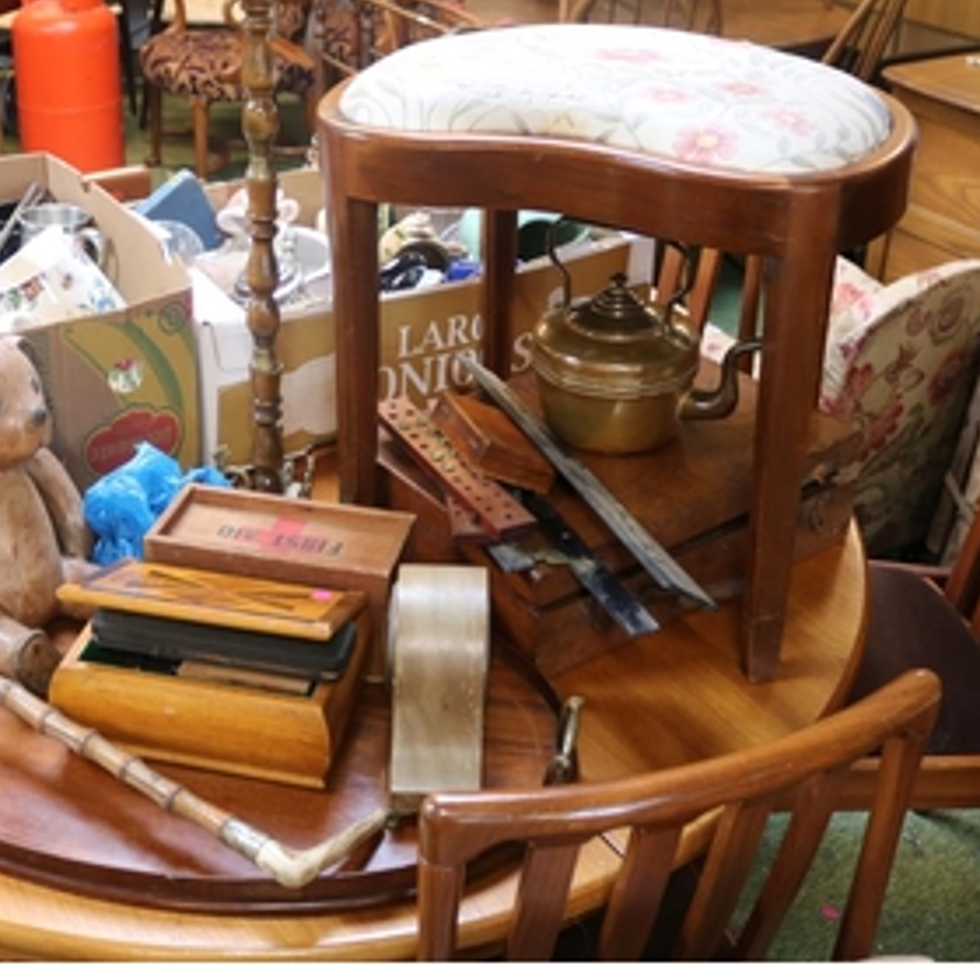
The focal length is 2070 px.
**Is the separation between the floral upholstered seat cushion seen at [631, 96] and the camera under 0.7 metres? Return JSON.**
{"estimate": false}

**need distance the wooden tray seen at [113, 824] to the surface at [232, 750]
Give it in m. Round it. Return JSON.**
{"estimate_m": 0.1}

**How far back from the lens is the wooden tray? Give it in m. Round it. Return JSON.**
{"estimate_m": 1.7}

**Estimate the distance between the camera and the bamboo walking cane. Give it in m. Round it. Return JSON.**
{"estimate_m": 1.8}

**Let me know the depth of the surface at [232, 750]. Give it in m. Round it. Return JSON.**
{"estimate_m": 1.8}

